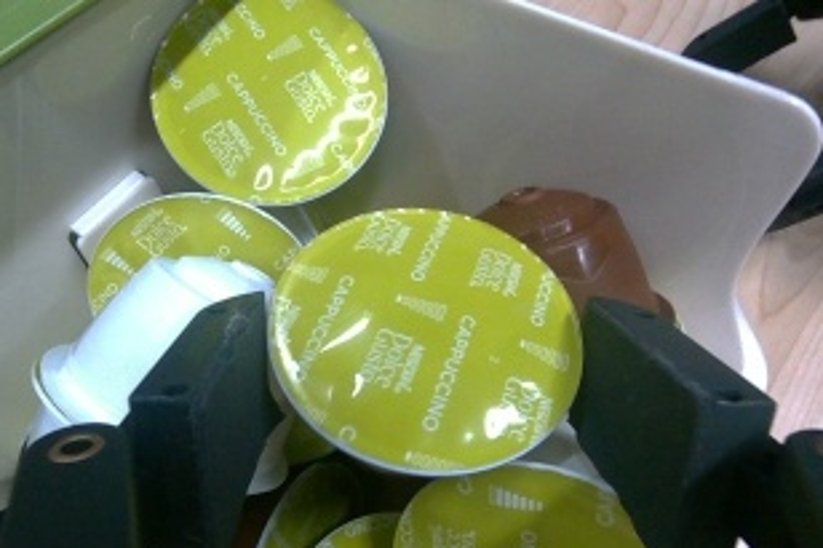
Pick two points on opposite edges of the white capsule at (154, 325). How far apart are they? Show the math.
Physical size: about 4.5 cm
Opposite edges: (38, 421), (234, 260)
Apparent size = sqrt((234 - 38)^2 + (421 - 260)^2) = 254 px
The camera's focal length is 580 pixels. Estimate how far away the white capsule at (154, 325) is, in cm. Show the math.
Distance = focal length * physical size / apparent size = 580 * 4.5 / 254 = 10.3 cm
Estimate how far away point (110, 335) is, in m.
0.10
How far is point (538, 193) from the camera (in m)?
0.12
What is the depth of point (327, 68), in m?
0.13
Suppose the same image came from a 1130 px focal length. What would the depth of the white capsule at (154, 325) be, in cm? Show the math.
Distance = focal length * physical size / apparent size = 1130 * 4.5 / 254 = 20.0 cm
